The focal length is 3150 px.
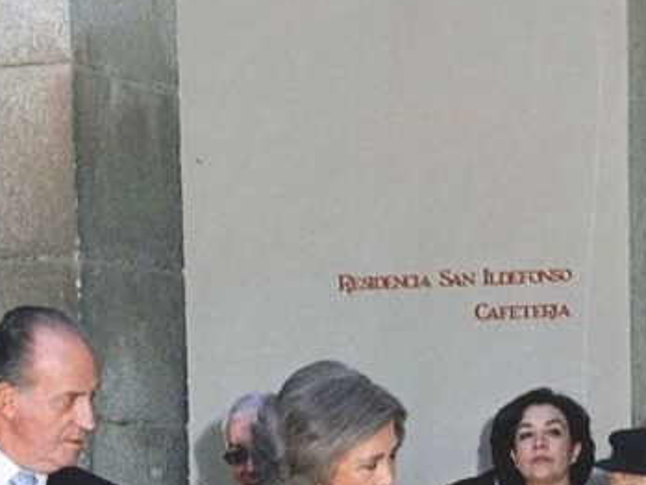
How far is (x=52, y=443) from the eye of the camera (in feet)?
23.9

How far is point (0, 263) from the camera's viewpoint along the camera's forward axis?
30.3ft

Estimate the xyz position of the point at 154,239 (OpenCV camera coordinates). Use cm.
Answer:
(-50, -1, 945)

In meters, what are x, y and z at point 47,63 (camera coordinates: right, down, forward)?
(-0.80, -0.52, 9.18)

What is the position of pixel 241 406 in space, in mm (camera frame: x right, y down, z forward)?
(-242, 487, 9383)

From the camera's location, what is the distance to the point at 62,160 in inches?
359

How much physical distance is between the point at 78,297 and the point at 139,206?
433 mm

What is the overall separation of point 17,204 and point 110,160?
0.99ft

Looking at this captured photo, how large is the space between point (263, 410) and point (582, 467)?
2586 mm

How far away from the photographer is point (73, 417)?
7.32 metres

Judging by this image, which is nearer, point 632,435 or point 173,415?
point 632,435

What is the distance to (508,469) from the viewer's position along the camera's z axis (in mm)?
10009

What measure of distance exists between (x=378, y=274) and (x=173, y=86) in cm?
218

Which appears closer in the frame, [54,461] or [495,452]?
[54,461]

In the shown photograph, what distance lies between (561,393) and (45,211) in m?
2.36

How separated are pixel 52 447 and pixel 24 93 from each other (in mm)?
2152

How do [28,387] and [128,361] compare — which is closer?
[28,387]

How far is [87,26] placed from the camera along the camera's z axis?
923 cm

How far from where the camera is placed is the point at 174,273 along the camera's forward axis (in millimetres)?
9570

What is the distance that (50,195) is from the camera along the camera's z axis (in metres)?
9.13

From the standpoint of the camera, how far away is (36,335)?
7.36m
